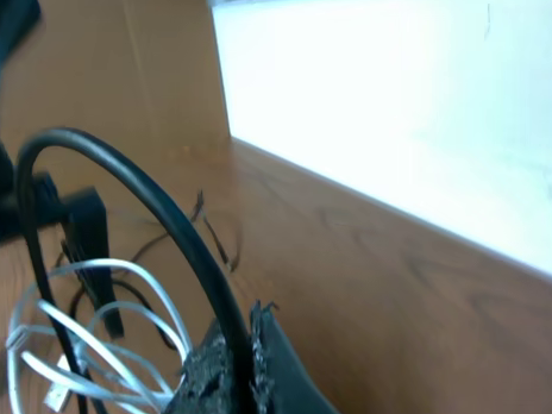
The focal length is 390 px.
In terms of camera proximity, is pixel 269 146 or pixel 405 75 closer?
pixel 405 75

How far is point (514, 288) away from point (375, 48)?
0.399 metres

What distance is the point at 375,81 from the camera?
0.649m

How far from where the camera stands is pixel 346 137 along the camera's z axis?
0.745 m

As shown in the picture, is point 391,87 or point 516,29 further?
point 391,87

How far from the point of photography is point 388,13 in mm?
590

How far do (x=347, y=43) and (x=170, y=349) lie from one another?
1.830ft

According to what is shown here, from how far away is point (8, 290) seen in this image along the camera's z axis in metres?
0.578

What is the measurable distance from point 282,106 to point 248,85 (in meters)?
0.150

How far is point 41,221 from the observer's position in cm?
18.8

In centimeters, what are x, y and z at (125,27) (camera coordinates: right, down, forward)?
(-36.0, -42.9, 88.3)

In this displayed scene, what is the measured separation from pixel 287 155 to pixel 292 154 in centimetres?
1.9

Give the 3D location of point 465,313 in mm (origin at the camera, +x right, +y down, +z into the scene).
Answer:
(230, 130, 497)

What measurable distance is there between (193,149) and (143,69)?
0.798ft

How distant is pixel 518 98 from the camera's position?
1.605 ft

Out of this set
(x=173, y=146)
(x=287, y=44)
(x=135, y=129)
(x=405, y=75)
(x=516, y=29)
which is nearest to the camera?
(x=516, y=29)

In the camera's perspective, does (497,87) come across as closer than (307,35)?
Yes

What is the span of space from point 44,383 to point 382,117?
0.621 meters

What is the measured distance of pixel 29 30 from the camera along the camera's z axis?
18.2cm

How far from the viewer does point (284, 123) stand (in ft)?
2.926

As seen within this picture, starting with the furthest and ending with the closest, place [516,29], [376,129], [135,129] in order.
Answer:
[135,129]
[376,129]
[516,29]

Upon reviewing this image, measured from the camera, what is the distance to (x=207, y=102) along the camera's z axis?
1071 millimetres

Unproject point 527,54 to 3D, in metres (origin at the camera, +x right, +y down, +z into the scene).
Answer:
(0.283, -0.173, 0.466)
